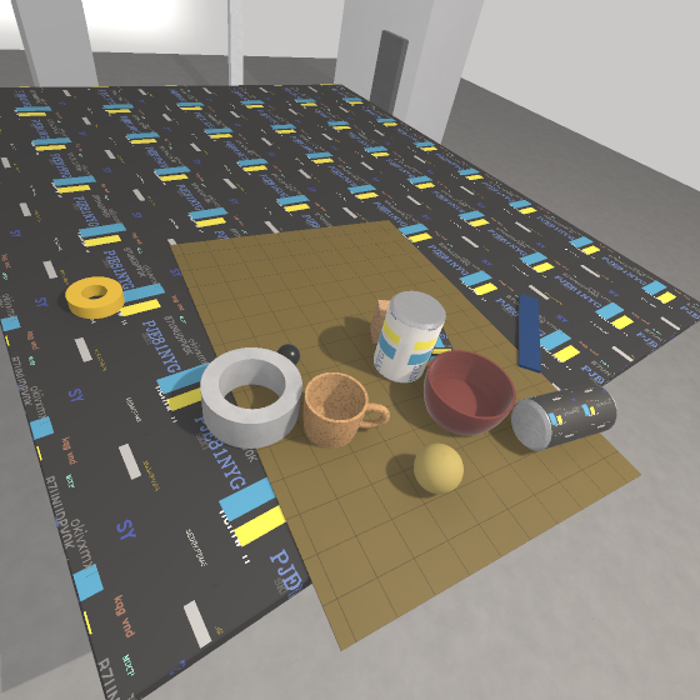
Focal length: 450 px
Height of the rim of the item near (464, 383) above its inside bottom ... 4.6 cm
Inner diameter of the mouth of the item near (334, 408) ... 6.7 cm
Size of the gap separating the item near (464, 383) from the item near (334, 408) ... 6.3 cm
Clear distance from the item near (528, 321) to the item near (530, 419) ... 6.4 cm
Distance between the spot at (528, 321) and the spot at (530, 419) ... 26.4 cm
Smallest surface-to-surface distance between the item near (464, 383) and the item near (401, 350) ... 0.8 cm
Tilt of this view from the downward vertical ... 46 degrees
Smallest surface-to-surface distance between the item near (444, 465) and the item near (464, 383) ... 4.2 cm
